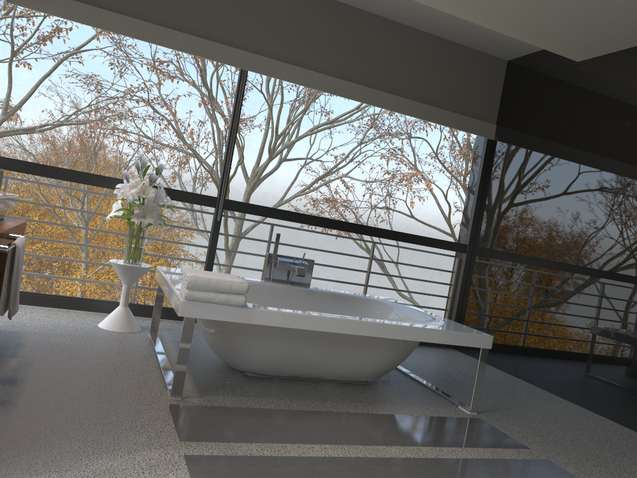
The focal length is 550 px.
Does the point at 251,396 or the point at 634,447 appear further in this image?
the point at 634,447

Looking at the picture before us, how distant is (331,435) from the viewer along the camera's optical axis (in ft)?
8.77

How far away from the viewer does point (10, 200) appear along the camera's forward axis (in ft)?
9.72

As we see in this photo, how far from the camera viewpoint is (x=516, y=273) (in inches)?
198

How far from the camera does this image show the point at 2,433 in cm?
209

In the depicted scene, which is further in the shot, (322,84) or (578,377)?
(322,84)

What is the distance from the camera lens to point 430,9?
4.75m

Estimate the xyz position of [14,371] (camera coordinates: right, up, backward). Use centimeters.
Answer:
(-152, -69, -277)

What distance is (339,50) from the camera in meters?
4.96

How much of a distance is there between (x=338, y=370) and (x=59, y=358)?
1631 mm

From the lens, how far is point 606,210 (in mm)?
4238

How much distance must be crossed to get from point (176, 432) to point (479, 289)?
3801mm

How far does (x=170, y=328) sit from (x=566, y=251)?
325cm

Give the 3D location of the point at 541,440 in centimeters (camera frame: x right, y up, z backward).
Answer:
(129, -119, -318)

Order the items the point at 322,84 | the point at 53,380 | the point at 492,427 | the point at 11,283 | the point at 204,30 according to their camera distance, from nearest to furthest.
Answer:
the point at 11,283
the point at 53,380
the point at 492,427
the point at 204,30
the point at 322,84

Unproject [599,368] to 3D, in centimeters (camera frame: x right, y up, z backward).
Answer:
(208, -100, -407)

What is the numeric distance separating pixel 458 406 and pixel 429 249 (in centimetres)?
404

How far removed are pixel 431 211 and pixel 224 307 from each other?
5.14 meters

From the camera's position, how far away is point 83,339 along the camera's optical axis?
11.7 ft

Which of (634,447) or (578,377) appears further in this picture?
(578,377)

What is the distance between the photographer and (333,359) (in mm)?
3397

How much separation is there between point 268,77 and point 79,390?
1680 cm

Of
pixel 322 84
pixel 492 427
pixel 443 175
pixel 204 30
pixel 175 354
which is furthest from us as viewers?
pixel 443 175
